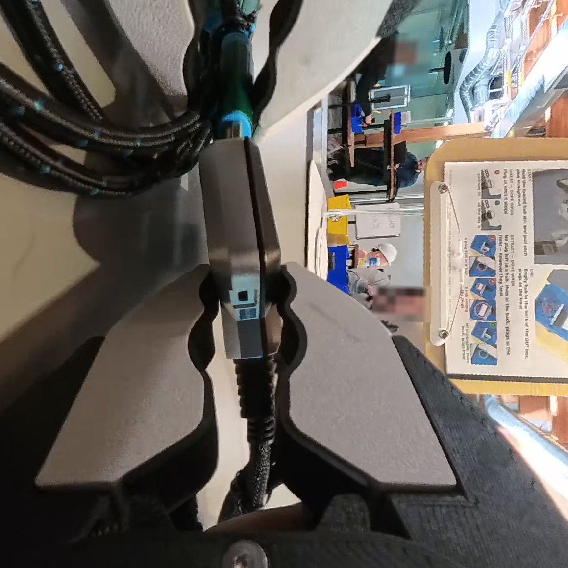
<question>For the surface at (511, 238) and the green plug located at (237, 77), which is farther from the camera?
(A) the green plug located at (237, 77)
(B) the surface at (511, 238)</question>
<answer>(B)</answer>
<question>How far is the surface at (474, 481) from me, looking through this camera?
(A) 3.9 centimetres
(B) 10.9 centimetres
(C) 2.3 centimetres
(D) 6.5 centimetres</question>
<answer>(D)</answer>
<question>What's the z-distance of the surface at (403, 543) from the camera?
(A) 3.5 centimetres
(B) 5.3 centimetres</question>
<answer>(B)</answer>
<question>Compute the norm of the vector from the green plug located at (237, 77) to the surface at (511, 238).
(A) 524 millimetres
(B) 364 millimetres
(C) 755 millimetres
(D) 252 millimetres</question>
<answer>(A)</answer>
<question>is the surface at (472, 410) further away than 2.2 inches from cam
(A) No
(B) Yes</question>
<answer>(B)</answer>
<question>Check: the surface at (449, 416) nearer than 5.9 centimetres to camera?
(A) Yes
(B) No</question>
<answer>(B)</answer>
